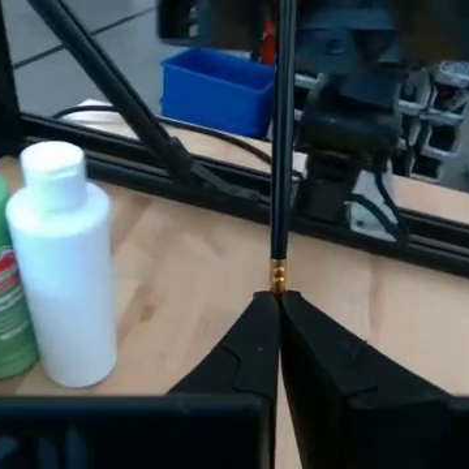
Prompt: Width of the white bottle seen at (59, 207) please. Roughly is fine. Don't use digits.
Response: Two inches

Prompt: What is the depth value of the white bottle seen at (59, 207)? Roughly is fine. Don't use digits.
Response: Eight inches

